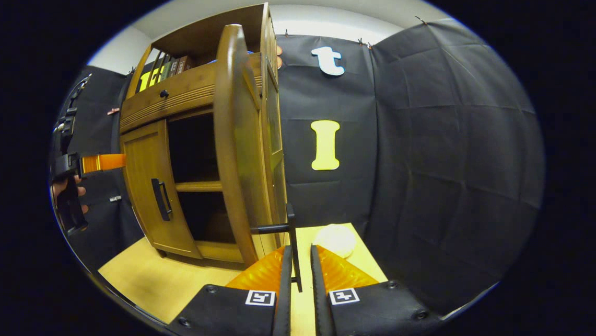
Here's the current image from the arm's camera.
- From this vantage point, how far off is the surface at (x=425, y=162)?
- The depth is 65.4 centimeters.
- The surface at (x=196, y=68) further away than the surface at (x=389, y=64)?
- No.
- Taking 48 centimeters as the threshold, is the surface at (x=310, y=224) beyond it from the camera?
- Yes.
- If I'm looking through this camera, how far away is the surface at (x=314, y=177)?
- 100.1 centimeters, roughly.
